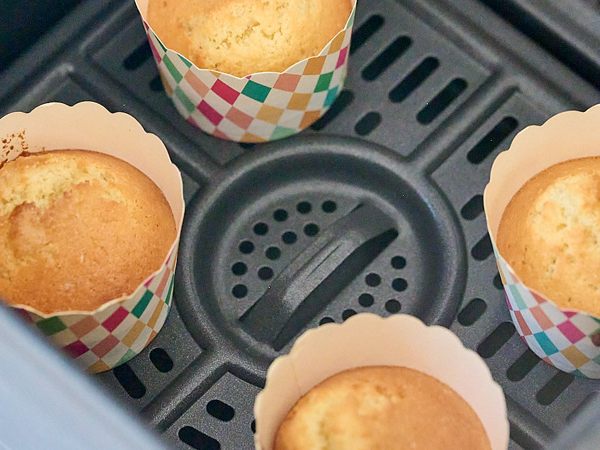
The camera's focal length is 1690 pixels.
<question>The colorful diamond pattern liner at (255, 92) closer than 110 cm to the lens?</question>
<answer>Yes</answer>
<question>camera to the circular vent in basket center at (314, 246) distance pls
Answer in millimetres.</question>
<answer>It's roughly 498 mm from the lens.</answer>
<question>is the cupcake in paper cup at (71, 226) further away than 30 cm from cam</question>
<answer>Yes</answer>
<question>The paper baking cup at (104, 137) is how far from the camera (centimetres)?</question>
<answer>About 48.2 cm from the camera.</answer>
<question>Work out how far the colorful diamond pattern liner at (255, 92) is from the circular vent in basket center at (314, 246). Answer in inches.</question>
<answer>About 2.0 in.</answer>
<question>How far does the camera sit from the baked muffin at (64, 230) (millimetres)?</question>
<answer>It's roughly 460 mm from the lens.</answer>
